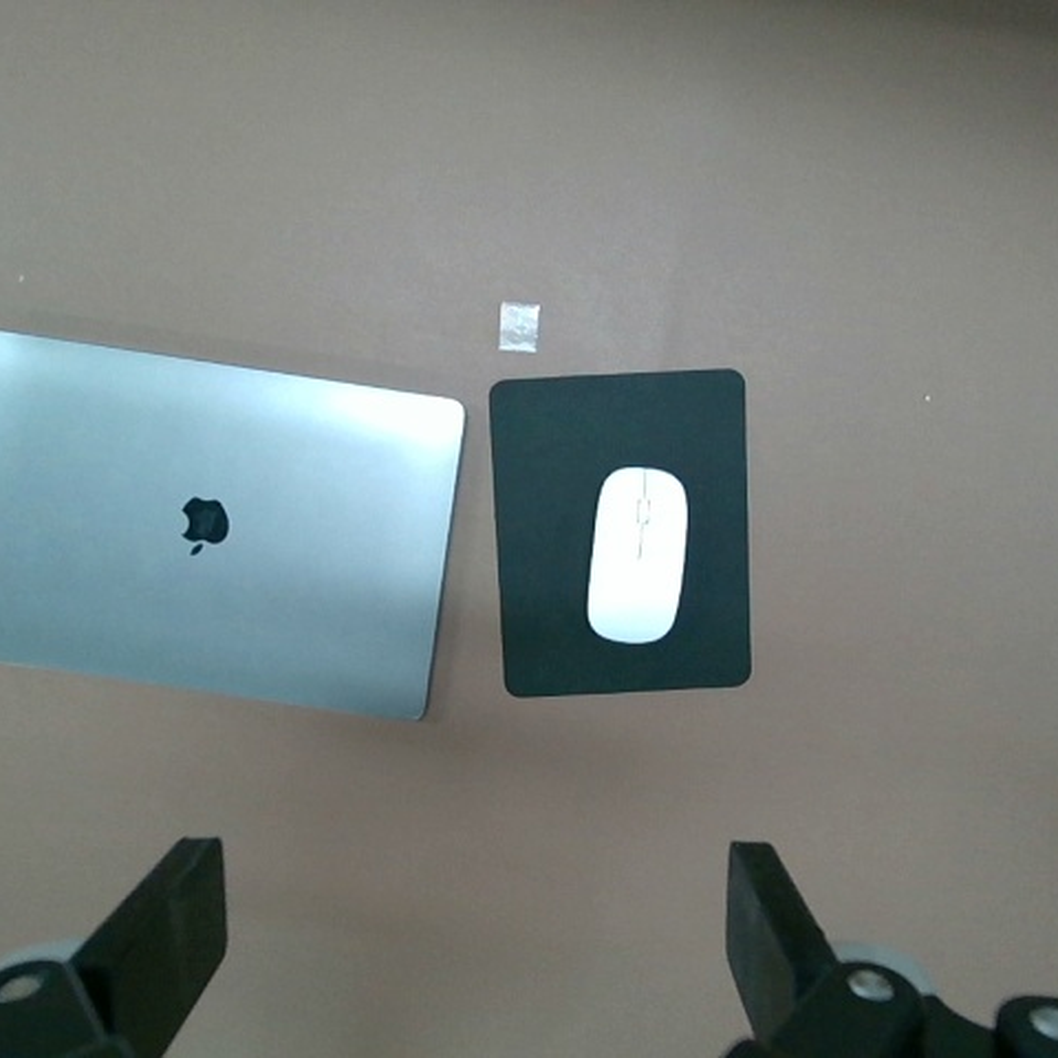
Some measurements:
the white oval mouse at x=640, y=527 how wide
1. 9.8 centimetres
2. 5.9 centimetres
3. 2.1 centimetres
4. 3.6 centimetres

2.

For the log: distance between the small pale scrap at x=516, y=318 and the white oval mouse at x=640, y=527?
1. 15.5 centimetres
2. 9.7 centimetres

1.

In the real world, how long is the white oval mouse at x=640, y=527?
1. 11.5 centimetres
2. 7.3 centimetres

1.

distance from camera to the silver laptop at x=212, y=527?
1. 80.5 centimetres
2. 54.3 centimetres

2.

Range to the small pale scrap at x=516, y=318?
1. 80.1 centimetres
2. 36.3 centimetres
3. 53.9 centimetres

3.

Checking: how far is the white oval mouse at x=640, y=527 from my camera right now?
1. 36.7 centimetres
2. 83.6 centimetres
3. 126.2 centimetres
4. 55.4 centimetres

4.

